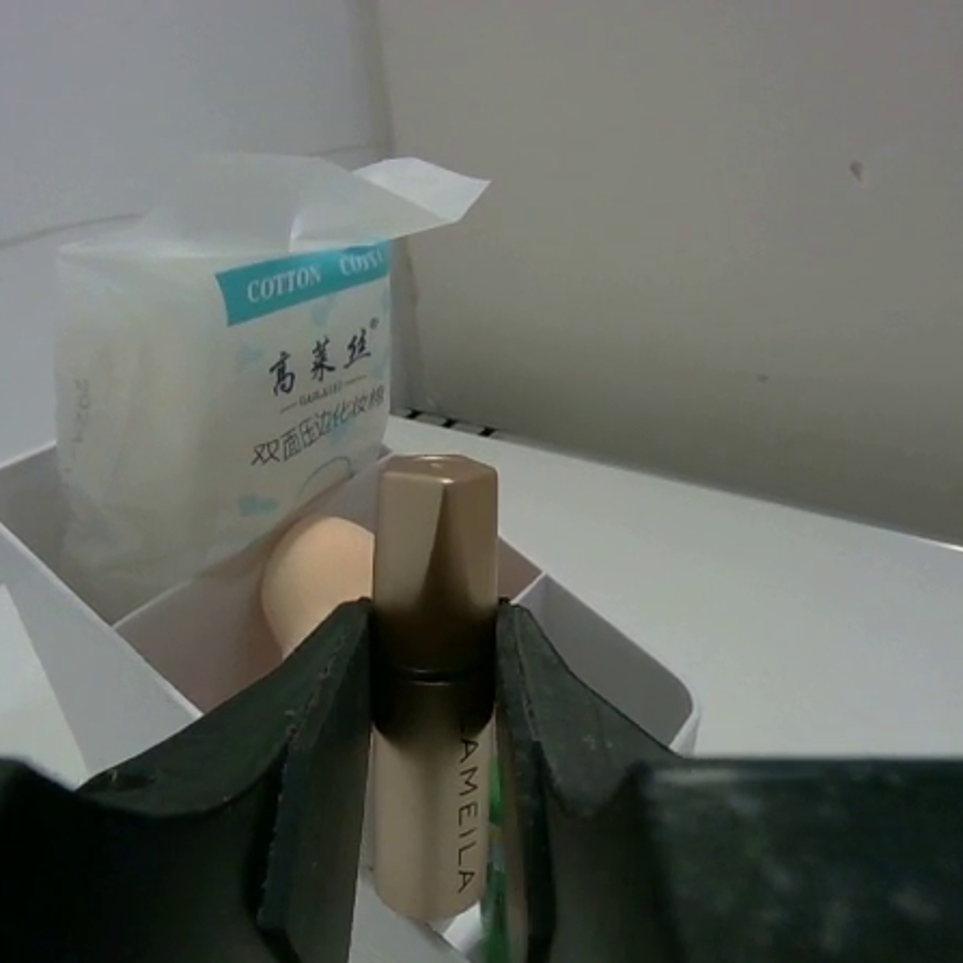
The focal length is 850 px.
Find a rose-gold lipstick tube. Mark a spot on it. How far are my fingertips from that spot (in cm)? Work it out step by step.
Where the fingertips would meet: at (437, 623), depth: about 14.9 cm
Rose-gold lipstick tube: at (436, 505), depth: about 12.4 cm
Forward = object depth - fingertip depth = 12.4 - 14.9 = -2.5 cm
Right of the fingertips: about 0.1 cm
Down from the fingertips: about -2.0 cm
Distance = sqrt(forward^2 + right^2 + down^2) = sqrt((-2.5)^2 + 0.1^2 + (-2.0)^2) = 3.2 cm
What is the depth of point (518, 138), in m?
0.50
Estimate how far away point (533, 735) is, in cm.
8.8
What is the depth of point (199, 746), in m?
0.08
